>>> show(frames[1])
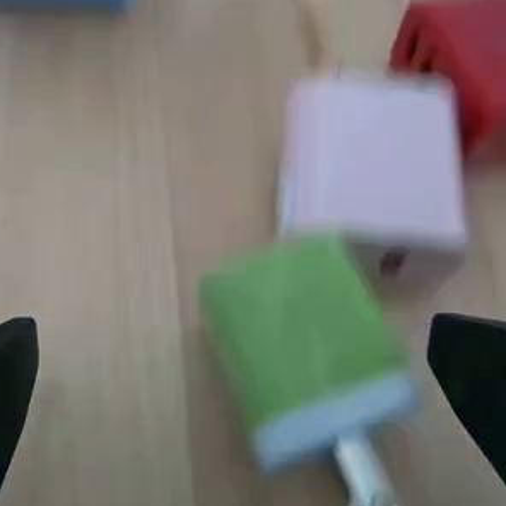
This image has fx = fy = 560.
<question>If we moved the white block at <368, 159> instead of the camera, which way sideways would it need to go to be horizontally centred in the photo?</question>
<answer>left</answer>
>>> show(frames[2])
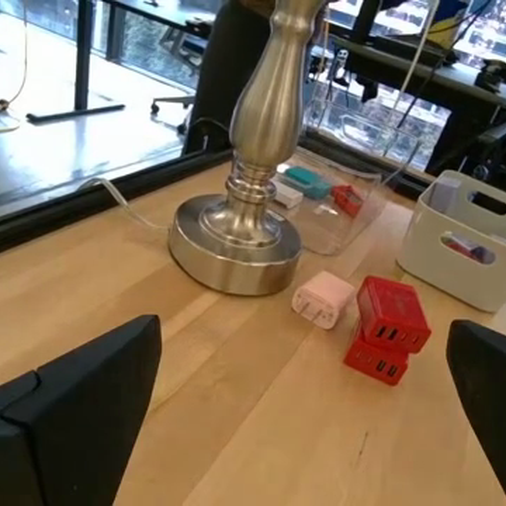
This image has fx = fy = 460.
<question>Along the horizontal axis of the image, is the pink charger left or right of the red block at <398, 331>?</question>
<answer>left</answer>
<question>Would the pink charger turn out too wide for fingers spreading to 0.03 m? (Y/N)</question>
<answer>Y</answer>
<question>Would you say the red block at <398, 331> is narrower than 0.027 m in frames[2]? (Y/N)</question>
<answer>N</answer>
